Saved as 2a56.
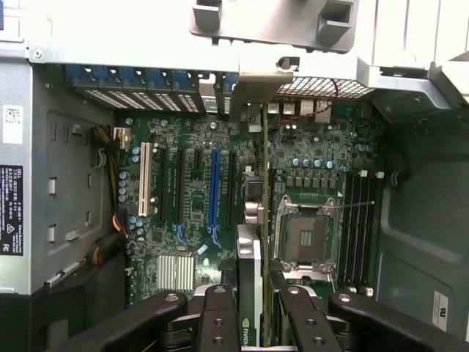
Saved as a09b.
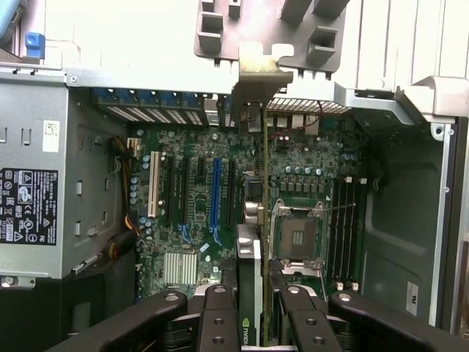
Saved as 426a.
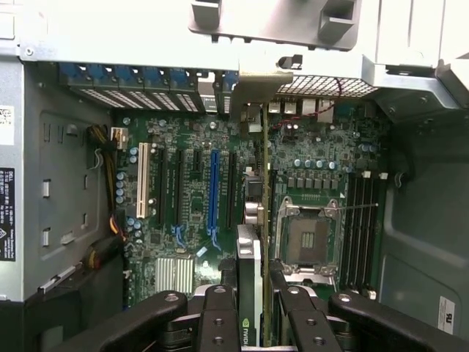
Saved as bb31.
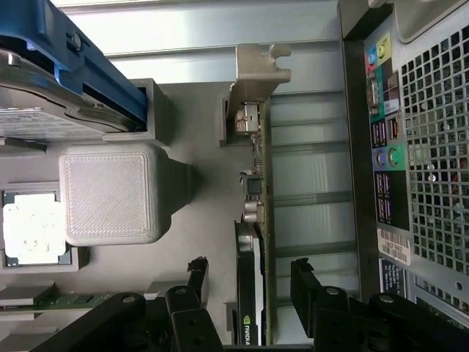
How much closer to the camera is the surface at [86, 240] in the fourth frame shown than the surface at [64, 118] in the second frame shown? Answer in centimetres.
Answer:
16.1 centimeters
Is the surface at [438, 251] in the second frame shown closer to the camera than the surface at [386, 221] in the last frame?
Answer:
No
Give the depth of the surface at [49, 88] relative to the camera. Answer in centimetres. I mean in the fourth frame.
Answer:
9.4 centimeters
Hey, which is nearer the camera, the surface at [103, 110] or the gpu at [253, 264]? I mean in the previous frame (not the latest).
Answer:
The gpu at [253, 264]
